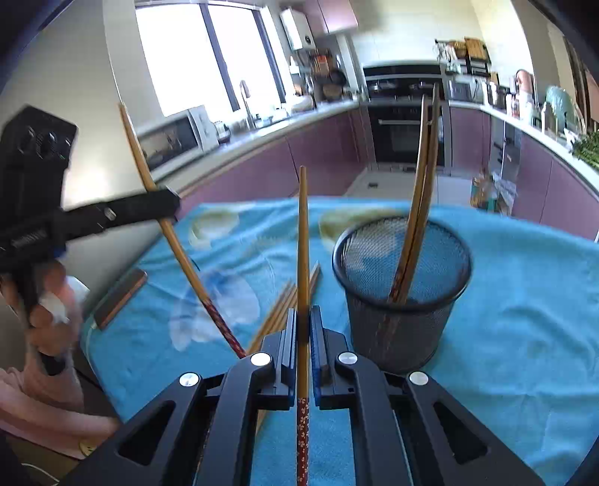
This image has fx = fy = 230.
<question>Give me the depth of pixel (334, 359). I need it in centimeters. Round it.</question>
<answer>Approximately 8 cm.</answer>
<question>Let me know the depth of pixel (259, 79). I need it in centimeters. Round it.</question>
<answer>Approximately 170 cm.</answer>
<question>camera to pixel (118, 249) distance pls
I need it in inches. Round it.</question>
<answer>Approximately 17 in.</answer>
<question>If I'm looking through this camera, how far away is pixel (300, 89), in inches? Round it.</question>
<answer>Approximately 73 in.</answer>
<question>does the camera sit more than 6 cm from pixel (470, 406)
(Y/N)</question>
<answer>Y.</answer>
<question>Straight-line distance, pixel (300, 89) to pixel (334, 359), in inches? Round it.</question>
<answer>Approximately 97 in.</answer>
